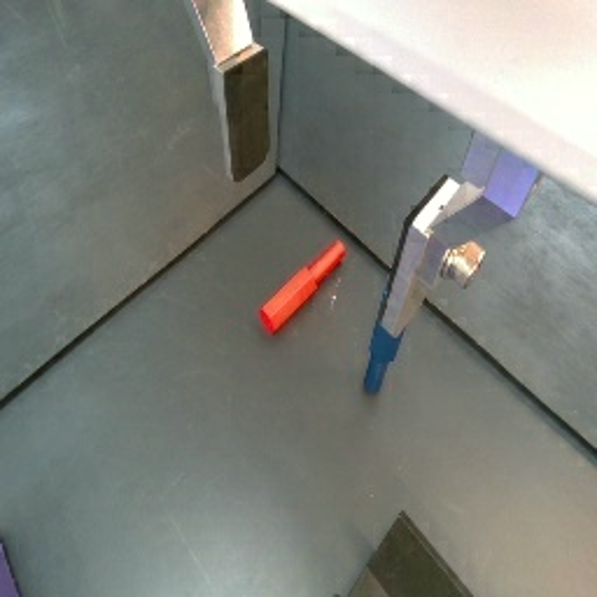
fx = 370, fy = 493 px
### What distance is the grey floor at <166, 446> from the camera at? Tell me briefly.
Approximately 11.6 inches.

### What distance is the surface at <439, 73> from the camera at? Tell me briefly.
Approximately 2.8 inches.

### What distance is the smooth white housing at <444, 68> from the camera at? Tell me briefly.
Approximately 2.7 inches.

